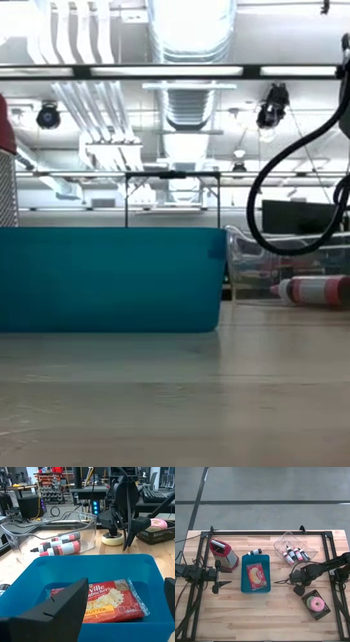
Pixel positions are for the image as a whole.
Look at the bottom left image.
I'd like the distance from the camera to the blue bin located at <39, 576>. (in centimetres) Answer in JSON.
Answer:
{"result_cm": 36.7}
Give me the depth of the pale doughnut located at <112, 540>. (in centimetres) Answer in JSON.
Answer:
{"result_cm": 54.0}
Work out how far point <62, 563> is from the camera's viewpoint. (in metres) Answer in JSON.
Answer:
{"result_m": 0.364}
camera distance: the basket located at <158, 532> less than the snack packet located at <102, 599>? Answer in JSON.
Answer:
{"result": false}
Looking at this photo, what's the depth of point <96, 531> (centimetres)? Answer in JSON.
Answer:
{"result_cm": 70.7}
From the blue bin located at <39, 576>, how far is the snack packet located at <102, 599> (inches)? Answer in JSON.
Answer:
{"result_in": 6.2}
